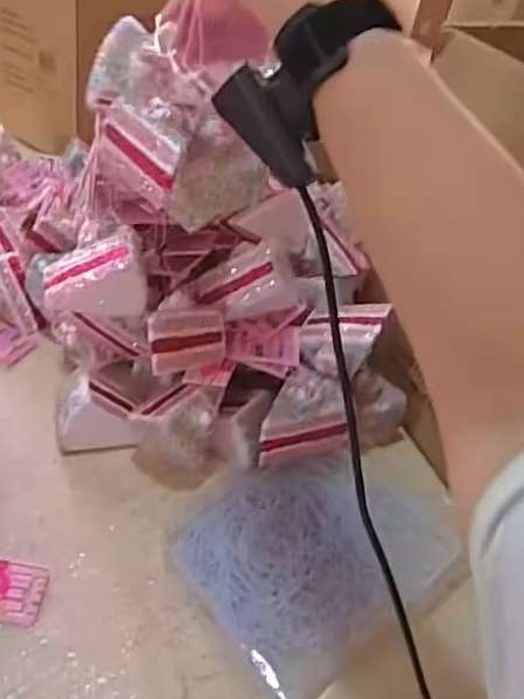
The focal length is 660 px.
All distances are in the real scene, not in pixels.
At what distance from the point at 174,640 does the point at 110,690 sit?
54 mm

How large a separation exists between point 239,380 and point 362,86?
14.92 inches

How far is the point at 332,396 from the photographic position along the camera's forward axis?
583mm

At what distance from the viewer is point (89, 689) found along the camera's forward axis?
461mm

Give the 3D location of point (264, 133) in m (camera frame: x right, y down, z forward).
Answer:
(0.001, -0.116, 0.343)

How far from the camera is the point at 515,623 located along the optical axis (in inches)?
9.53

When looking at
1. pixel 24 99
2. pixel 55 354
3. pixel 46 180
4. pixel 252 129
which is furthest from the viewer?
pixel 24 99

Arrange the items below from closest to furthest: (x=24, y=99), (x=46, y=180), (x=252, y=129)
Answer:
(x=252, y=129)
(x=46, y=180)
(x=24, y=99)

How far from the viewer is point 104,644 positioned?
48.2 centimetres

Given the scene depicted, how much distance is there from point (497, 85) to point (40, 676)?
53.4 cm

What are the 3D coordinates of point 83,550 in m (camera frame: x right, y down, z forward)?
(-0.145, 0.161, 0.531)

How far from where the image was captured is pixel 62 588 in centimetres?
50.5

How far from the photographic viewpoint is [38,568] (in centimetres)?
51.2

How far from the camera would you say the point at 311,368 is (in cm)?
60.9

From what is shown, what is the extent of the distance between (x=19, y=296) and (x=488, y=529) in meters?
0.576

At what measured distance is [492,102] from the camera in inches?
19.43

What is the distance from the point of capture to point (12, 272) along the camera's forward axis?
2.274 feet

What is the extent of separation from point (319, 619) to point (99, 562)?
176 mm

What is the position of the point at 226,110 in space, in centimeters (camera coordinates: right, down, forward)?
(-2.0, -13.0, 34.8)

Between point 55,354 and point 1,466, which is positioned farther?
point 55,354

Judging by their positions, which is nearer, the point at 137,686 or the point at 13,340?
the point at 137,686

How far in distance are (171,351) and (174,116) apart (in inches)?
7.31

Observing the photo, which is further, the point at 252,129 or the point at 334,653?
the point at 334,653
